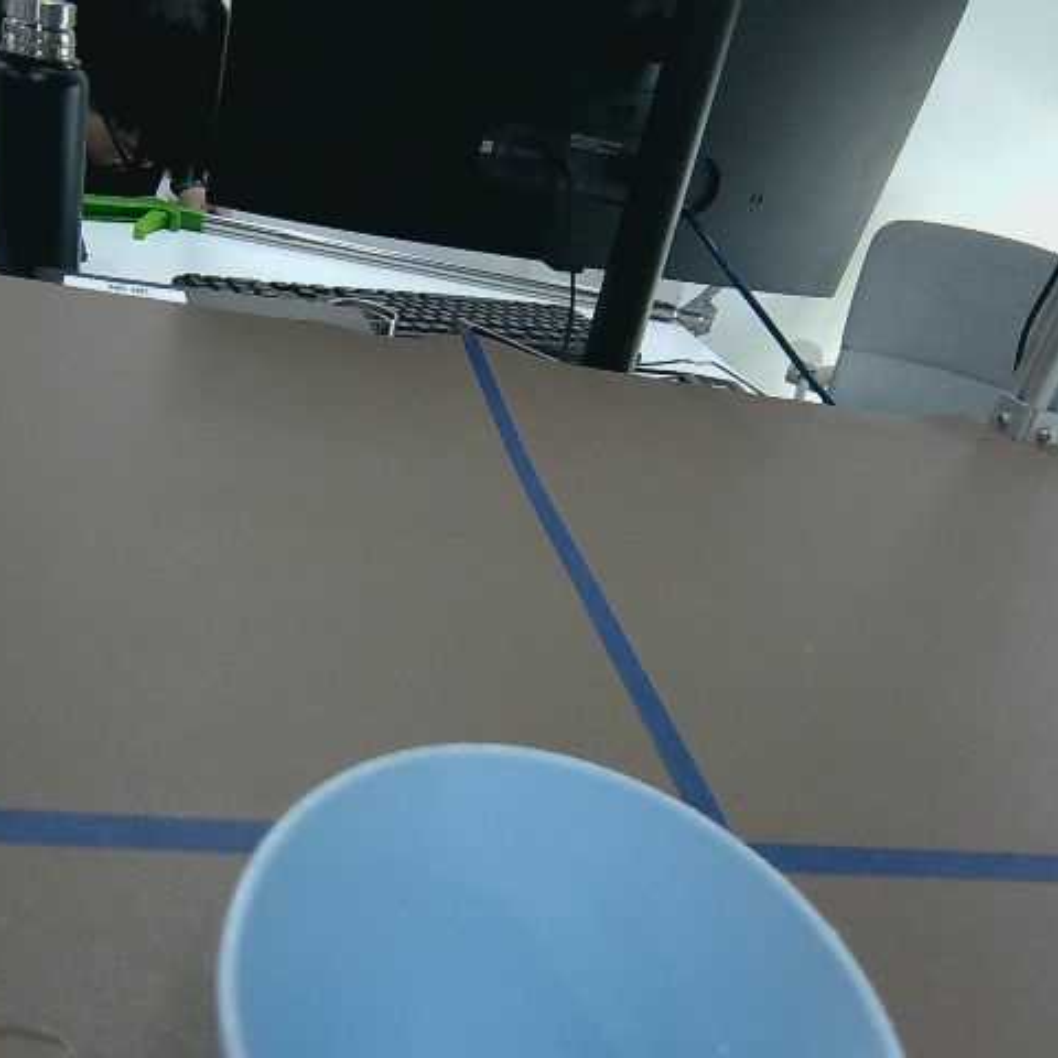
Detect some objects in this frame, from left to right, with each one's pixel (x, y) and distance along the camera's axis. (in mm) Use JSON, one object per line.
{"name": "black keyboard", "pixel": [541, 327], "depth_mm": 996}
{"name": "black computer monitor", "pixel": [574, 135], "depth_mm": 691}
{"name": "gray chair", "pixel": [937, 314], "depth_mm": 1813}

